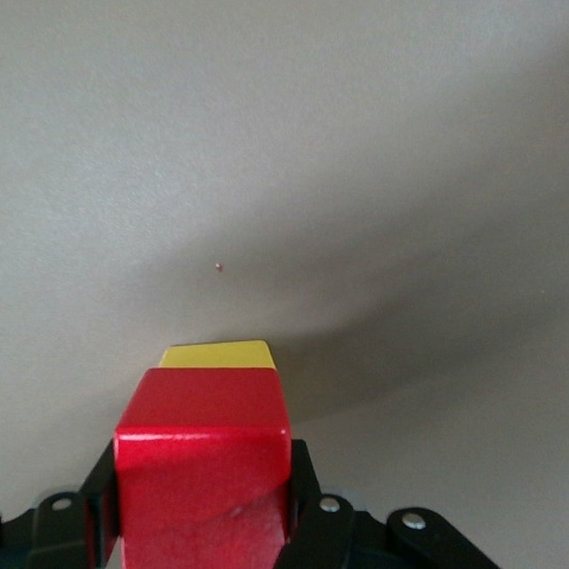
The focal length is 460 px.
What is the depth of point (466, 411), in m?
0.237
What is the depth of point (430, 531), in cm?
10.2
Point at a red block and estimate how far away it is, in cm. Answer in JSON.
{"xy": [203, 468], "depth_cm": 13.1}
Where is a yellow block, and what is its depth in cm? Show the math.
Position in the image: (217, 353)
Opposite edges: (164, 353), (270, 355)
Apparent size = √((270 - 164)² + (355 - 353)²) = 106 px
Real size ≈ 5.0 cm
Distance = focal length × real size / apparent size = 460 × 5.0 / 106 = 21.7 cm
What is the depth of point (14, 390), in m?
0.228
